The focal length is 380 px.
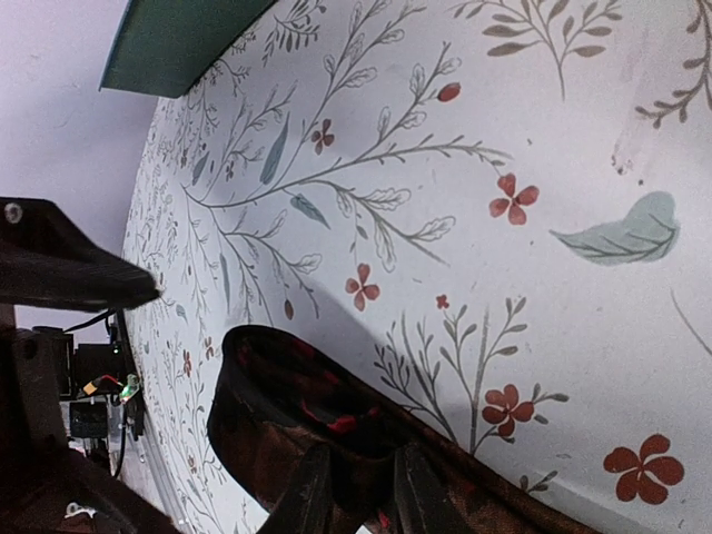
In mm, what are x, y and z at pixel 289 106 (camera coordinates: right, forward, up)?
(-31, 163, 73)

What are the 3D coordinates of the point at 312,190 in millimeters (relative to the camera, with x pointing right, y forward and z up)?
(-18, 143, 28)

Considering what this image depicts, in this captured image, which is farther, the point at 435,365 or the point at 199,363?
the point at 199,363

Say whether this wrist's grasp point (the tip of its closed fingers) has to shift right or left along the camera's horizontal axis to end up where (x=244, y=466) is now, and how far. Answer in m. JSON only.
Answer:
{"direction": "left", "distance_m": 0.037}

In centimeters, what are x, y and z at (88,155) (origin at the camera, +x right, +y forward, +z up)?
(-39.9, 44.9, 16.2)

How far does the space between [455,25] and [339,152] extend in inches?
2.37

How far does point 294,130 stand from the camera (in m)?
0.157

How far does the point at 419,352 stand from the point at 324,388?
32 millimetres

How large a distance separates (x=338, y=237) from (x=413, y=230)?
1.27 inches

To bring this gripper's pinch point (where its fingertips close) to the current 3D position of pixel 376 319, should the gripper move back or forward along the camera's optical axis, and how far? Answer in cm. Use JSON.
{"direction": "forward", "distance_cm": 2.0}

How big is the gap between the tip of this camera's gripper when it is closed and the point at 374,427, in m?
0.010

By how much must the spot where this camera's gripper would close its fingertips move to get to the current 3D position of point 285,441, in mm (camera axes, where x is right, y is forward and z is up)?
(-21, 2, 4)

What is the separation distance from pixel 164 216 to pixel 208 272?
13.9cm

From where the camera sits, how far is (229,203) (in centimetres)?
20.0

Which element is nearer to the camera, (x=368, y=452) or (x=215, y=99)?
(x=368, y=452)

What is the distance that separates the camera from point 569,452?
0.222 ft

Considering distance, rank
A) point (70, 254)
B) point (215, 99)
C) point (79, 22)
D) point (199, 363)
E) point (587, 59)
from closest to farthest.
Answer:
point (587, 59) → point (70, 254) → point (199, 363) → point (215, 99) → point (79, 22)

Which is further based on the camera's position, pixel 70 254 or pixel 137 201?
pixel 137 201

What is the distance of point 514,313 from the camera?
8.2 centimetres

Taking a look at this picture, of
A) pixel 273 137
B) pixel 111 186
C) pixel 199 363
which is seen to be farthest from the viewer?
pixel 111 186

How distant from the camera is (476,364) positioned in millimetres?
88

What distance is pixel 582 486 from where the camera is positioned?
0.209ft

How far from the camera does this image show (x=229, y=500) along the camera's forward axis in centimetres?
18.5

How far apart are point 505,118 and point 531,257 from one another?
0.036m

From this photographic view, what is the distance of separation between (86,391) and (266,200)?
385 mm

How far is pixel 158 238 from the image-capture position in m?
0.322

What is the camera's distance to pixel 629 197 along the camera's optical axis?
6.4 cm
